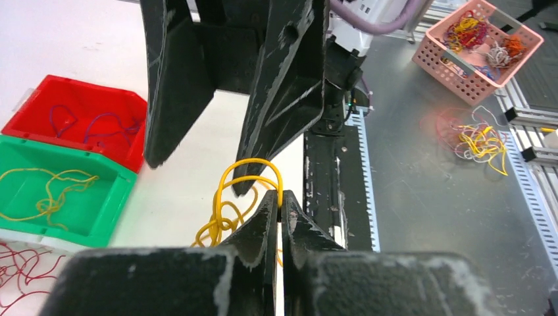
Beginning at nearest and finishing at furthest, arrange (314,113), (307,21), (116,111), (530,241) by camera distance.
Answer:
(307,21) < (314,113) < (116,111) < (530,241)

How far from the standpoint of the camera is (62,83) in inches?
17.94

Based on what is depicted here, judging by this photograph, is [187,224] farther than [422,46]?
No

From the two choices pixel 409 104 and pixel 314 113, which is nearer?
pixel 314 113

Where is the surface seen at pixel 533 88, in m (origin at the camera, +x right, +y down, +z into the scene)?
(1.877, -0.529, 2.114)

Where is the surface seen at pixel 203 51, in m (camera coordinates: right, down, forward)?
(-0.052, -0.070, 0.184)

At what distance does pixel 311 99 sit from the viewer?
0.18 m

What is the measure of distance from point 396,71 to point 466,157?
26.4cm

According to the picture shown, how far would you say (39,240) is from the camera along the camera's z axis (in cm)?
34.2

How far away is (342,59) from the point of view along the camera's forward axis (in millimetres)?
497

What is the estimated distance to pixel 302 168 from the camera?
53.7 cm

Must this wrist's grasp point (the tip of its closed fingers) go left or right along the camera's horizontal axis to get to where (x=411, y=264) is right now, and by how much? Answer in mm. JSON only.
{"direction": "right", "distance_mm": 17}

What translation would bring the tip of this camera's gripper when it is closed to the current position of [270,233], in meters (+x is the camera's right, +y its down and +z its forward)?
(-0.002, 0.005, -0.059)

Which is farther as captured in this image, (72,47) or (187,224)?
(72,47)

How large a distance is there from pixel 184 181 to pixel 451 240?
48.9 centimetres

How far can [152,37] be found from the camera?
6.06 inches

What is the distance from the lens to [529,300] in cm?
48.4

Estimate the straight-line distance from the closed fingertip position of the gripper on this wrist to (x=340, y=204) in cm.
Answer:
38.2

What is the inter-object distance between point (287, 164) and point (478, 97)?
49.2cm

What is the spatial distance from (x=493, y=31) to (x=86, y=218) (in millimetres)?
1039

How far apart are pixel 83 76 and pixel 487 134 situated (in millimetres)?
870

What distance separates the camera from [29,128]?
0.43 meters

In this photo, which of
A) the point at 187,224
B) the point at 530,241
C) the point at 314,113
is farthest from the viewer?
the point at 530,241

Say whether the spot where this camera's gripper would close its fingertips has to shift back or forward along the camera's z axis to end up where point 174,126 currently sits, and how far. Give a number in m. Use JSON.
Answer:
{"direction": "forward", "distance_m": 0.022}

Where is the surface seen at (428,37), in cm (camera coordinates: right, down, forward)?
(34.1, -28.7, 66.5)

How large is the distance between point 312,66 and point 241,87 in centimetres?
5.8

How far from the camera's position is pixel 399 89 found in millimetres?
679
